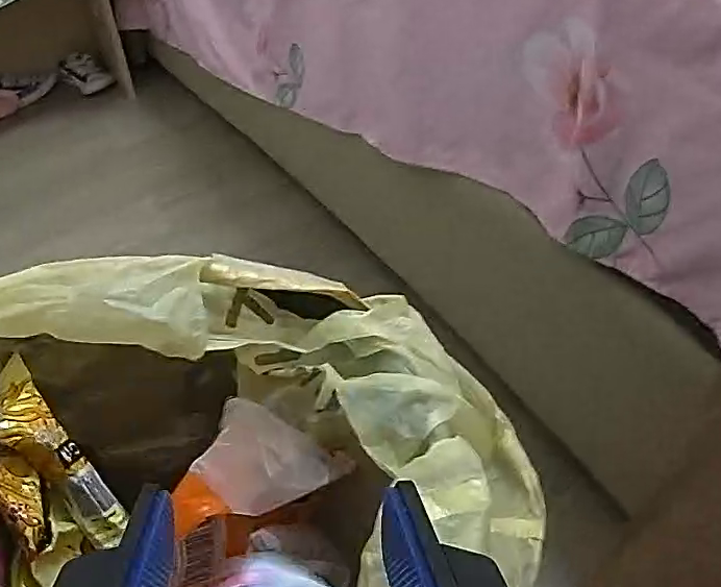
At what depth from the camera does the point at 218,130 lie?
4.420 ft

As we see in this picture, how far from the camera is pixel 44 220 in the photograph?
119.5cm

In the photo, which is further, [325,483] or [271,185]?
[271,185]

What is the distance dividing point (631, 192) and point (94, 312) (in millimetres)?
419

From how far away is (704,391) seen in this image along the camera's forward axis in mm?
476

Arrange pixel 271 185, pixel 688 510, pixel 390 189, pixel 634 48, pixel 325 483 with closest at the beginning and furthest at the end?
pixel 688 510 → pixel 325 483 → pixel 634 48 → pixel 390 189 → pixel 271 185

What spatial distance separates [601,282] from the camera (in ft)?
1.81

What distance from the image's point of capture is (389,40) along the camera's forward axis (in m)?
0.67

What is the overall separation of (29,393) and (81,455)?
32 mm

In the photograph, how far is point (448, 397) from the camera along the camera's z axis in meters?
0.21

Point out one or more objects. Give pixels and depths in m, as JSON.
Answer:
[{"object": "yellow plastic bag", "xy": [443, 435], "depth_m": 0.203}]

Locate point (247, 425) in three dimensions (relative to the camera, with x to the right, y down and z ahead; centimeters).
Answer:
(-4.0, 4.7, 22.5)

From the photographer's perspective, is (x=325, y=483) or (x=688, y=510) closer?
(x=688, y=510)

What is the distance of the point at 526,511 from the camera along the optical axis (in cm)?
23.6

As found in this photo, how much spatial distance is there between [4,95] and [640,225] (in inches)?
66.38

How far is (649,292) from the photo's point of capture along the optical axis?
1.684 ft

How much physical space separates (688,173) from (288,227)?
75.2cm

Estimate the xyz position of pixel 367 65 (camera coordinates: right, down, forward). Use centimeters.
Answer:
(1.3, -27.0, 73.2)
